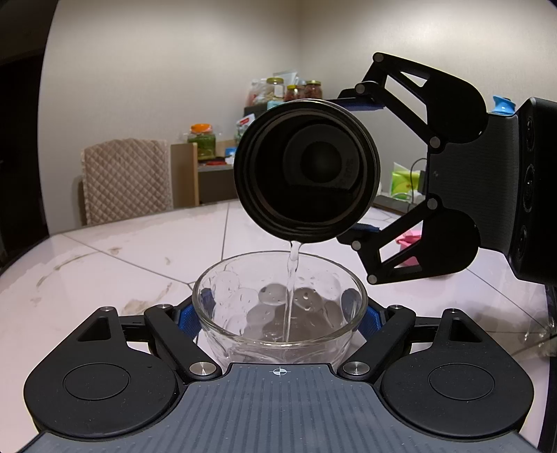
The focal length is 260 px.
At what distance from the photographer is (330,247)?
1.267 feet

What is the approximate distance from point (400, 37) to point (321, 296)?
4.662ft

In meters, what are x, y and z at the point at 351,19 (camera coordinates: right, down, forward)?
(0.440, -1.216, 1.100)

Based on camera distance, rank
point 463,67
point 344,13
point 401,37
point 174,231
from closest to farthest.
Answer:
point 174,231 → point 463,67 → point 401,37 → point 344,13

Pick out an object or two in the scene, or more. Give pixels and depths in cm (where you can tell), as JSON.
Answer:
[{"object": "table", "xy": [115, 251], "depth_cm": 34.4}, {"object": "glass bowl", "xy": [280, 307]}]

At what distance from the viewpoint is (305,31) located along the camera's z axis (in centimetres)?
137.7

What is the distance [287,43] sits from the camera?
1.382m

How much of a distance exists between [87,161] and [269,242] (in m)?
0.958

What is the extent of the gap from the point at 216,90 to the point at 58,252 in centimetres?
120.6

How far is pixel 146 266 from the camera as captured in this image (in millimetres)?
307

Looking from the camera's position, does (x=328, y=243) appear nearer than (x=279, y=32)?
Yes

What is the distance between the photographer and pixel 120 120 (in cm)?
100.5

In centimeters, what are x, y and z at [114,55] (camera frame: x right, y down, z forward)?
(-78.6, -83.7, 86.3)

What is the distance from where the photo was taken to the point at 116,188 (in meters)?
0.971

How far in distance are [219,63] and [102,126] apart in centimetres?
70.6

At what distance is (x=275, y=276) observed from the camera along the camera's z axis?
0.436 feet

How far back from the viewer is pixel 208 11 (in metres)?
1.038

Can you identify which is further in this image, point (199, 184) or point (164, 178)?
point (199, 184)
